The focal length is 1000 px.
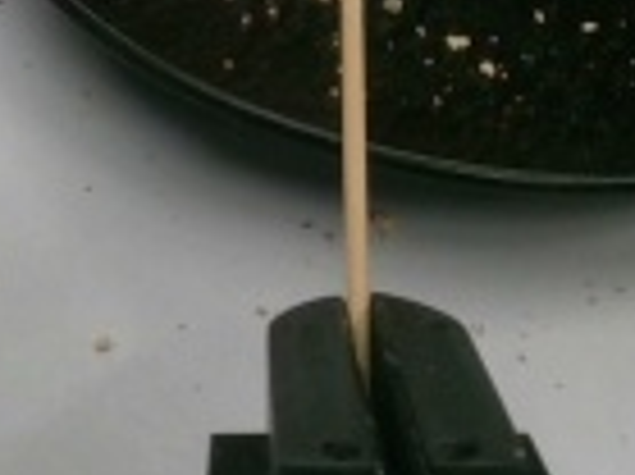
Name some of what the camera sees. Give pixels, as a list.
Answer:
- thin wooden skewer (349,52)

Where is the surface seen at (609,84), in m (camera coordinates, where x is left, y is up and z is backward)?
(-0.057, 0.030, -0.202)

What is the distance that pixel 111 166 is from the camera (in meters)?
0.185

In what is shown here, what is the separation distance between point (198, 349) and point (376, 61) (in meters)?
0.071

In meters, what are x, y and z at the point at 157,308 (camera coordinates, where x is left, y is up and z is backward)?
(0.027, -0.012, -0.165)

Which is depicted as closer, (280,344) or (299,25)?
(280,344)

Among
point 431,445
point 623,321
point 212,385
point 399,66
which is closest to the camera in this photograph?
point 431,445

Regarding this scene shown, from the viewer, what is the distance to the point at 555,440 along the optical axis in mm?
158

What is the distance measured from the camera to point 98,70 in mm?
203

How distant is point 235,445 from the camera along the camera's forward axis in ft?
0.295

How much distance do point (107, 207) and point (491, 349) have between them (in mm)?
72

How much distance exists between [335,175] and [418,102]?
20 millimetres

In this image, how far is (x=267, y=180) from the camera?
188 mm

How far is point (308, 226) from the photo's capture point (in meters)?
0.182

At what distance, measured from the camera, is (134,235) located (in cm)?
17.5

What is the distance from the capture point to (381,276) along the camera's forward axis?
0.177 m

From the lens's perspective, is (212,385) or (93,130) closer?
(212,385)

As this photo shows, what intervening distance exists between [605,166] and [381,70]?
4.9 centimetres
